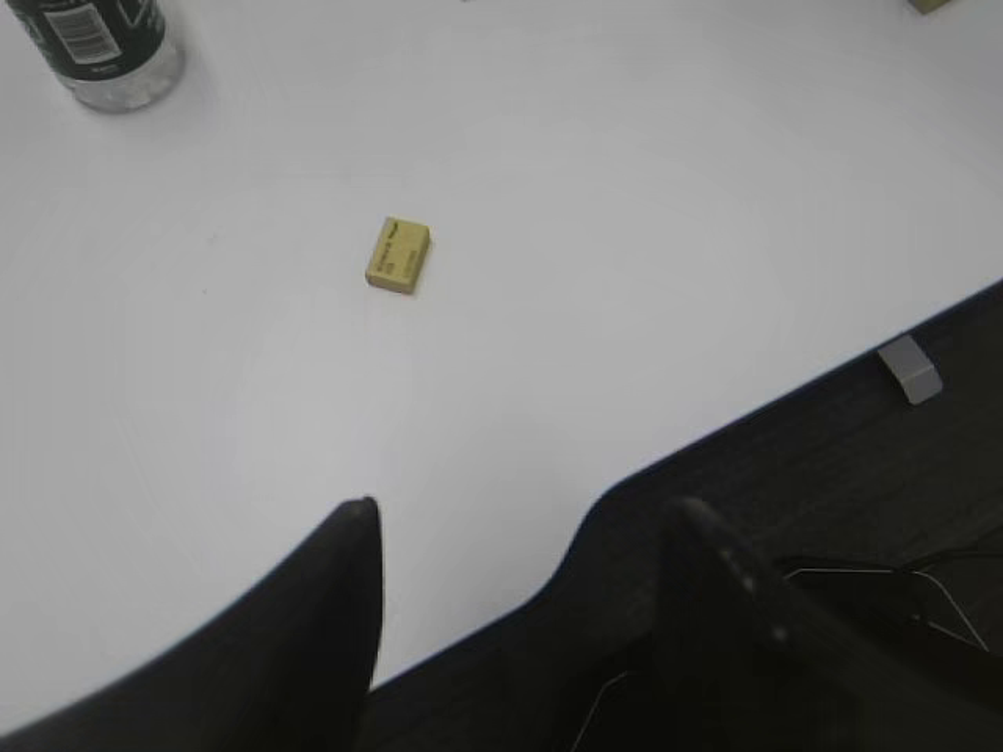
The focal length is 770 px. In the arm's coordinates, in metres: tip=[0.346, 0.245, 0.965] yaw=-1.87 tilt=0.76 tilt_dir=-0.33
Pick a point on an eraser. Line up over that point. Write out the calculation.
Eraser: at (397, 254)
Where the gripper would land: (490, 621)
Error right in the image ≈ -0.046 m
Error up in the image ≈ 0.156 m
Image right, in the arm's axes = (cos(yaw), sin(yaw)) = (cos(-1.87), sin(-1.87)) = (-0.295, -0.956)
Image up, in the arm's axes = (-sin(yaw), cos(yaw)) = (0.956, -0.295)
Move = error right × image right + error up × image up = -0.046 × (-0.295, -0.956) + 0.156 × (0.956, -0.295) = (0.163, -0.002) m
New position = tip + move = (0.346, 0.245) + (0.163, -0.002) = (0.509, 0.243) m
Length of the move = √(0.163² + (-0.002)²) = 0.163 m
Already lined up (within 0.02 m)? 0.163 ≥ 0.02, so no
